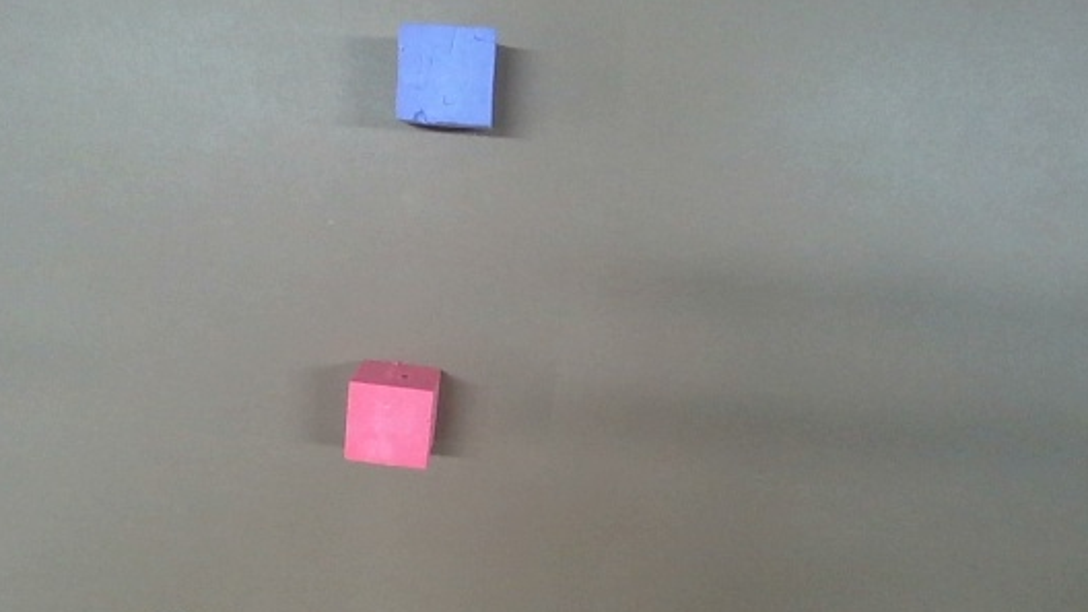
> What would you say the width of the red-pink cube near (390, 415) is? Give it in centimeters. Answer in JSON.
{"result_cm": 6.4}
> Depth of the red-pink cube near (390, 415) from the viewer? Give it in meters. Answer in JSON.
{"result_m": 0.564}
